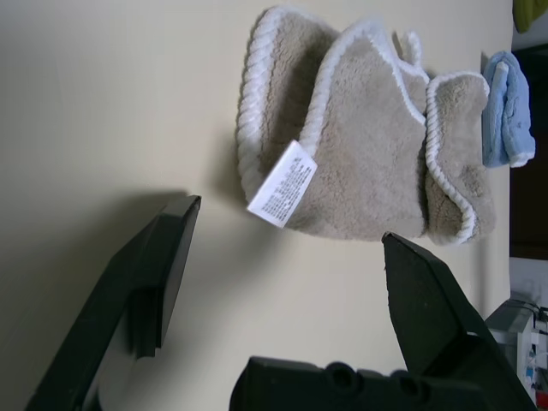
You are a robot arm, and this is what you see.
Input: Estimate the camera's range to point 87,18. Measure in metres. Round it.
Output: Around 0.12 metres.
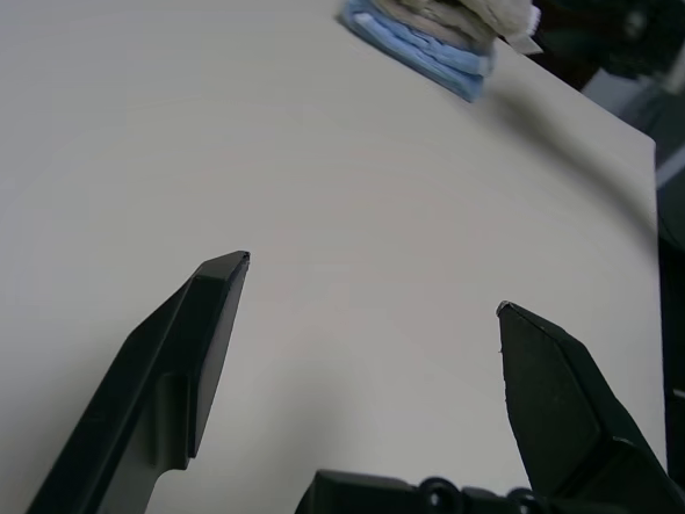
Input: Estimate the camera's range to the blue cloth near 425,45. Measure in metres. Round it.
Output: Around 0.41 metres.
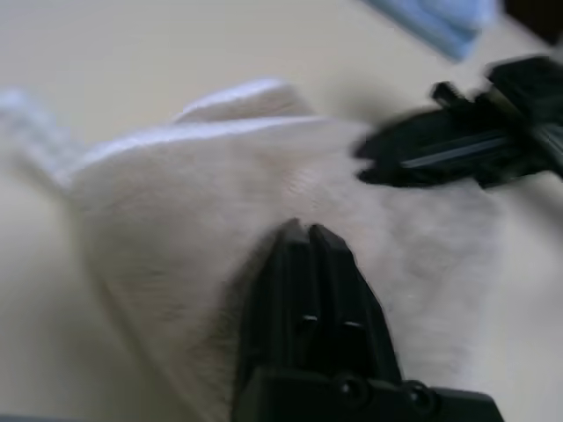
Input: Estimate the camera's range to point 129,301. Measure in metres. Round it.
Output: Around 0.11 metres.
